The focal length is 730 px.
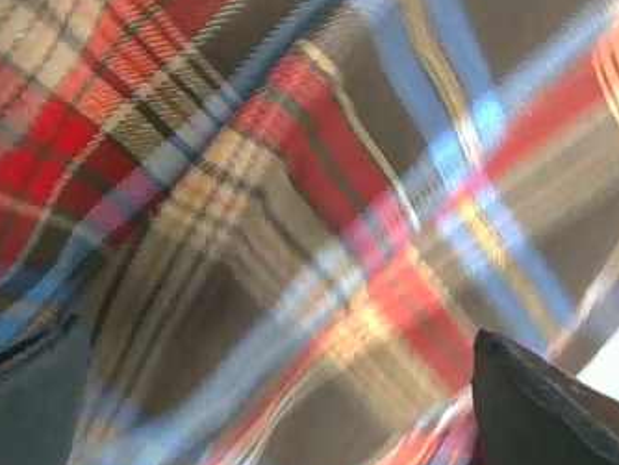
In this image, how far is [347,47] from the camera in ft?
0.492

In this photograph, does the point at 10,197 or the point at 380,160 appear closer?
the point at 10,197

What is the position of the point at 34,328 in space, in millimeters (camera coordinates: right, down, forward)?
(-58, 20, 152)

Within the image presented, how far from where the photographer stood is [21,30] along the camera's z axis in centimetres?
12.3

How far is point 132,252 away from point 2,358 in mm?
43

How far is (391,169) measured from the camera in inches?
6.97

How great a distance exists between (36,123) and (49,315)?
0.044 meters

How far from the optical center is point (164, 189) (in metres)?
0.151

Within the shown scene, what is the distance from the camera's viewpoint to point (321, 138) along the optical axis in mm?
159

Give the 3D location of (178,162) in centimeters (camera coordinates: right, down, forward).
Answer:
(-2.7, -1.4, 14.9)

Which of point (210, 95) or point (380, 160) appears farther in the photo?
point (380, 160)

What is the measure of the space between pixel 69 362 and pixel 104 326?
2.4 centimetres

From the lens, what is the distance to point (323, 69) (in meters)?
0.150

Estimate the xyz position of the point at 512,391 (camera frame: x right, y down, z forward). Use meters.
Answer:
(0.034, 0.026, 0.119)

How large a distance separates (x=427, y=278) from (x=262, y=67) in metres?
0.093

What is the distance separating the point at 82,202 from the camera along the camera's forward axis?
14.5cm

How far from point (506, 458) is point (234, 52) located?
0.295 ft

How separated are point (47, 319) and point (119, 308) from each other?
1.5 centimetres

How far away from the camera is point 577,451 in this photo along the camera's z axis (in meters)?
0.090

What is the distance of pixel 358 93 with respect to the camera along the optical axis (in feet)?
0.519
